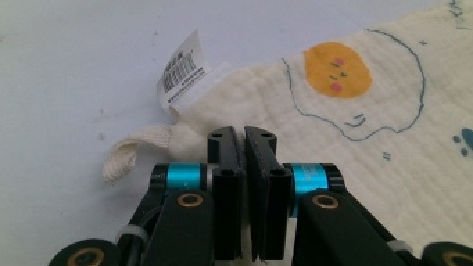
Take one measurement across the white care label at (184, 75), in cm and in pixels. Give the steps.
Real span ≈ 1.8 cm
Endpoints: (170, 59), (201, 95)
Apparent span = sqrt((201 - 170)^2 + (95 - 59)^2) = 48 px
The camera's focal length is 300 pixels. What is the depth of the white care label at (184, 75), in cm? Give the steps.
Distance from the camera = focal length * real span / apparent span = 300 * 1.8 / 48 = 11.2 cm
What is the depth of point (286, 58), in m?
0.152
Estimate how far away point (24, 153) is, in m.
0.113
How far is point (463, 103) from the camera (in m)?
0.149
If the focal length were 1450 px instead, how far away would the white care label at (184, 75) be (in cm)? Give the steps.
Distance from the camera = focal length * real span / apparent span = 1450 * 1.8 / 48 = 54.4 cm
